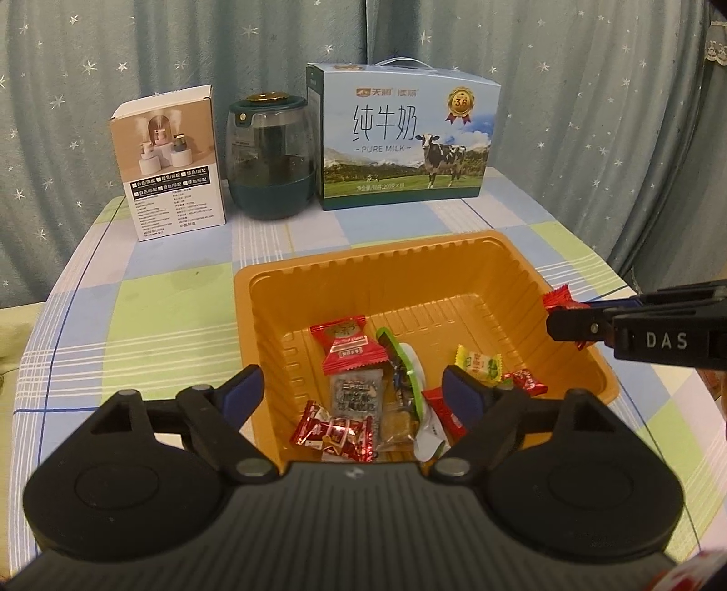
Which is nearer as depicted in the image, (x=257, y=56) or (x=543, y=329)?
(x=543, y=329)

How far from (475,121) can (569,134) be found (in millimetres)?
630

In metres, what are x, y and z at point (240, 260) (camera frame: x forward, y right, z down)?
(0.395, -0.137, -0.033)

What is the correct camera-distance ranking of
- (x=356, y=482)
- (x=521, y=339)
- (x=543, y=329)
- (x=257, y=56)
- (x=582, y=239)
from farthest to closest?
(x=582, y=239), (x=257, y=56), (x=521, y=339), (x=543, y=329), (x=356, y=482)

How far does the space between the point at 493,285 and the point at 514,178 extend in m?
0.610

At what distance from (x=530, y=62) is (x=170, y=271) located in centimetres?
83.7

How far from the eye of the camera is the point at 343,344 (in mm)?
267

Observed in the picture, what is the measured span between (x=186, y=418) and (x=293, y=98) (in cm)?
41.9

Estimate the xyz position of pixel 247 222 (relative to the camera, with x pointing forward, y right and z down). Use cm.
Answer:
(45.8, -15.0, -9.3)

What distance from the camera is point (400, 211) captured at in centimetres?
49.7

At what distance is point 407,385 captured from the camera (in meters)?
0.251

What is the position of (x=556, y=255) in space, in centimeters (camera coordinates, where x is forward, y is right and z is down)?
(43.7, 30.2, -4.8)

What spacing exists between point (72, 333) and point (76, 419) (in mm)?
115

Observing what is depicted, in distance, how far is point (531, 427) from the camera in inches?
3.27

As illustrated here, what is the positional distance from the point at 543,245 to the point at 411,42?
17.32 inches

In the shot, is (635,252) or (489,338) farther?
(635,252)

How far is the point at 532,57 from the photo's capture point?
1.871 feet

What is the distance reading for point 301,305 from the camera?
304 mm

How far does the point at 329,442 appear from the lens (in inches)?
8.20

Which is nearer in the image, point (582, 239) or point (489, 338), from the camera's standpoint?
point (489, 338)

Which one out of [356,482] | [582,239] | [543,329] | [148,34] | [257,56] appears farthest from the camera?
[582,239]

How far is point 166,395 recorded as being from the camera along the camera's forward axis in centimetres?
25.7

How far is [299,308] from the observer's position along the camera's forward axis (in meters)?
0.306
